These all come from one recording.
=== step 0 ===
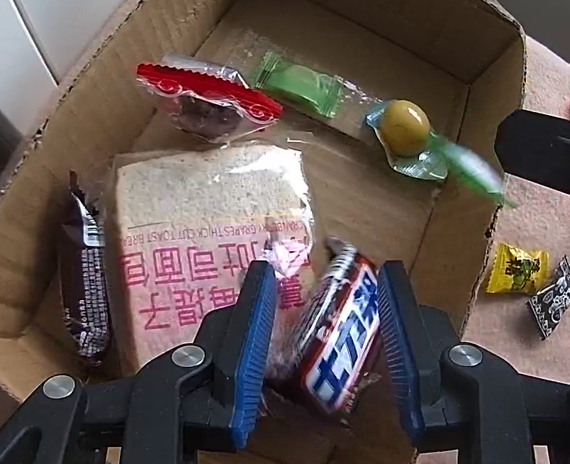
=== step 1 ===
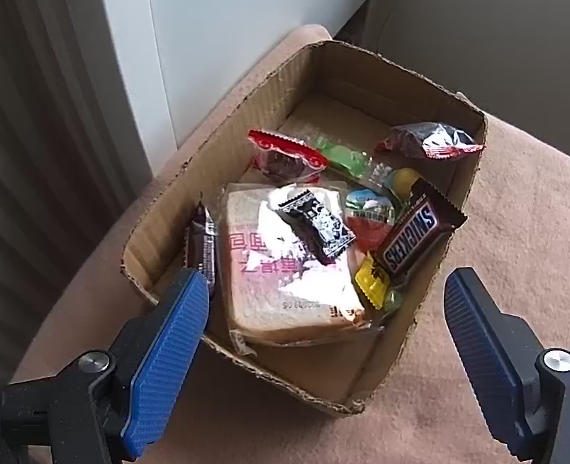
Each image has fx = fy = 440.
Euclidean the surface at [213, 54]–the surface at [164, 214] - 153 millimeters
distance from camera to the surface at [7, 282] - 420 millimeters
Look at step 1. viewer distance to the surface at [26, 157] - 367 millimeters
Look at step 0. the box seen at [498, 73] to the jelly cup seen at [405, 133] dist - 66 millimeters
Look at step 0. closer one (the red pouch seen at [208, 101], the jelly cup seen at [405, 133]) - the red pouch
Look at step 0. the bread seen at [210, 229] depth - 168 millimeters
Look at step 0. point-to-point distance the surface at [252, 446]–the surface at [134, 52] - 184 millimeters
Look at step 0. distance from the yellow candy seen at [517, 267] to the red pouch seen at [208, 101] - 183 millimeters
